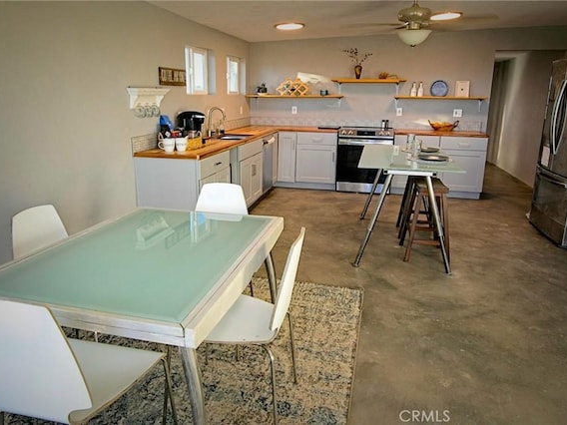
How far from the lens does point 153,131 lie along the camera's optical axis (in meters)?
3.91

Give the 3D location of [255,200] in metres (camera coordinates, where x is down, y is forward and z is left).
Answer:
(-0.15, 5.17, 0.34)

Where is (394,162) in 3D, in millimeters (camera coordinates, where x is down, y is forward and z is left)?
(-408, 3448, -903)

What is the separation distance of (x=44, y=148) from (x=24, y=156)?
17 centimetres

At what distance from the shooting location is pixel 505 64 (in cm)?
793

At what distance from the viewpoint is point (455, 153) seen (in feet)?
18.1

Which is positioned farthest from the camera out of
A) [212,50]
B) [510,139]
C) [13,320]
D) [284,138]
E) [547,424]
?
[510,139]

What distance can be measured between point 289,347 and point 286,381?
0.94 feet

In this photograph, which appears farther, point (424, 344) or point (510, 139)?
point (510, 139)

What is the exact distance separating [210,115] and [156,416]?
3.84 meters

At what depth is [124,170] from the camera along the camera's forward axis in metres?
3.51

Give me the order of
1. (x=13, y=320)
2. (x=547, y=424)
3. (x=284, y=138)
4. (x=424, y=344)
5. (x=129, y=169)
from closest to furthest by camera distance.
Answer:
(x=13, y=320), (x=547, y=424), (x=424, y=344), (x=129, y=169), (x=284, y=138)

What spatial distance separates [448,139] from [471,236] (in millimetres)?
1836

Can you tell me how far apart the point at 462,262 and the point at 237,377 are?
226cm

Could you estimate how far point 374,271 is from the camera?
3.32 m

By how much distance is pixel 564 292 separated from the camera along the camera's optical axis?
2.98 metres

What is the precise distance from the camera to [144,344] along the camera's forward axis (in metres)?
2.35

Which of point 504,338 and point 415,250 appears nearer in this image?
point 504,338

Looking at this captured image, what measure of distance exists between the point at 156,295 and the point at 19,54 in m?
1.89

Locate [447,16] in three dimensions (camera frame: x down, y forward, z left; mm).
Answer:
(-2059, 4457, -1725)

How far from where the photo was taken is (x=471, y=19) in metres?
4.78

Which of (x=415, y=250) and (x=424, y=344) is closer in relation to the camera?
(x=424, y=344)

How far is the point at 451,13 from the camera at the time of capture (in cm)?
435
